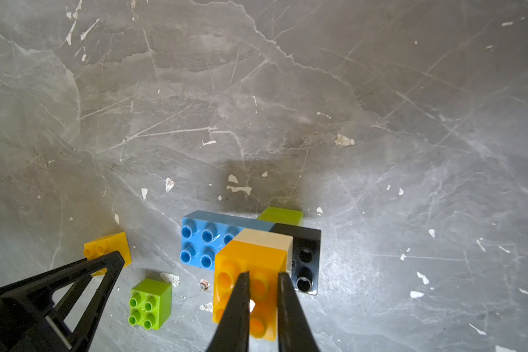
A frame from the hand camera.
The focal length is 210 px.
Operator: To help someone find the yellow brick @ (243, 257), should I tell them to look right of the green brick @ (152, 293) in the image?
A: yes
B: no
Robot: A
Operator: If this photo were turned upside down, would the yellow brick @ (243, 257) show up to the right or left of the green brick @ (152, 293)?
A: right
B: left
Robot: B
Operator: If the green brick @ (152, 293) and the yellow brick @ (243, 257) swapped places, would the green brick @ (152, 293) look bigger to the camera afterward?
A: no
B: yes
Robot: B
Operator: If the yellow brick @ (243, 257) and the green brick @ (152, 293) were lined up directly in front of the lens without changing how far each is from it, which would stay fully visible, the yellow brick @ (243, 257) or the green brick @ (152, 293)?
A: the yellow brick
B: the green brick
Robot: A
